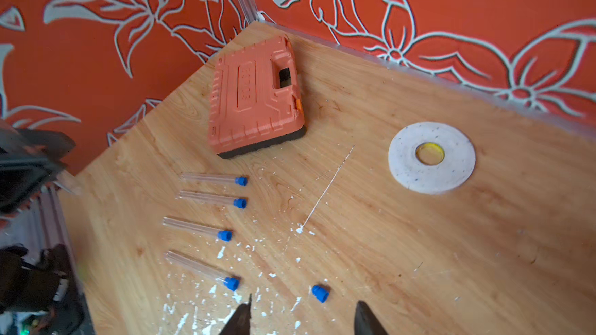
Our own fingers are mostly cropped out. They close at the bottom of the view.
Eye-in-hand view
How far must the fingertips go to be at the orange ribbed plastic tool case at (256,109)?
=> about 0.407 metres
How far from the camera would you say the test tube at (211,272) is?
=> about 0.376 metres
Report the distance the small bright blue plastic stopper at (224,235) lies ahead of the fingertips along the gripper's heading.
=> about 0.247 metres
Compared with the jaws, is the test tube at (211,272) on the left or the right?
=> left
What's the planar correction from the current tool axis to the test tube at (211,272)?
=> left by 0.153 metres and down by 0.201 metres
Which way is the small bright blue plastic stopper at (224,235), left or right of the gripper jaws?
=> left
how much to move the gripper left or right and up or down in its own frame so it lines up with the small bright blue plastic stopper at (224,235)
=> left by 0.135 metres and down by 0.158 metres
